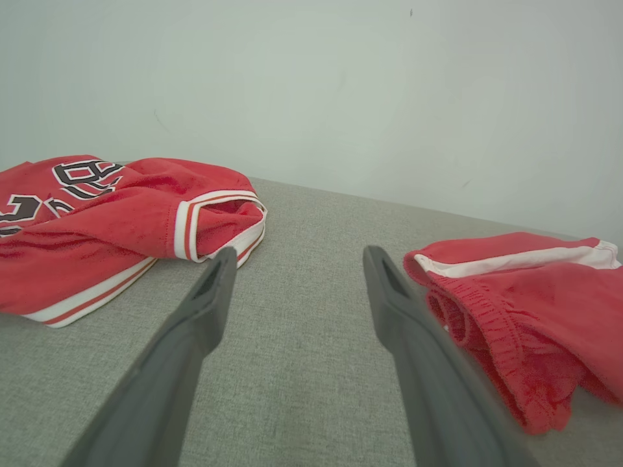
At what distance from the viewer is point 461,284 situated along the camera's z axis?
8.23 inches

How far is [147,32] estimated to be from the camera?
515mm

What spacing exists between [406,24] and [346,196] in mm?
297

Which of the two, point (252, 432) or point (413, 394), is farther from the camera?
point (252, 432)

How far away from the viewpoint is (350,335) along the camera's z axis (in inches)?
8.74

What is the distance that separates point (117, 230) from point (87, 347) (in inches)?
3.07

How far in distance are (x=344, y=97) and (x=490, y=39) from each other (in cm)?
23.9

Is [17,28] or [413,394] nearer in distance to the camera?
[413,394]

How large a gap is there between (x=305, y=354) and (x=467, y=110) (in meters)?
0.526

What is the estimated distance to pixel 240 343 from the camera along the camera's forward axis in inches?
8.03

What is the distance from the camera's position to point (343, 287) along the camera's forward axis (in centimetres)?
26.2

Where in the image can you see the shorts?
(561,305)

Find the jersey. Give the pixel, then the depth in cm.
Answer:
[76, 227], 19.4 cm

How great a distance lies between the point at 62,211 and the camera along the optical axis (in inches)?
8.91

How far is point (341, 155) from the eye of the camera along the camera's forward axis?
1.963 feet

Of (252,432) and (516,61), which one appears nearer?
(252,432)

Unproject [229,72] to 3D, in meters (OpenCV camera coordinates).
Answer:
(-0.141, -0.276, 0.540)

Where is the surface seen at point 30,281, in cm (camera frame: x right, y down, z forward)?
(-17.5, 2.9, 18.1)

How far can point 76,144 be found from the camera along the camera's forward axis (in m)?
0.611
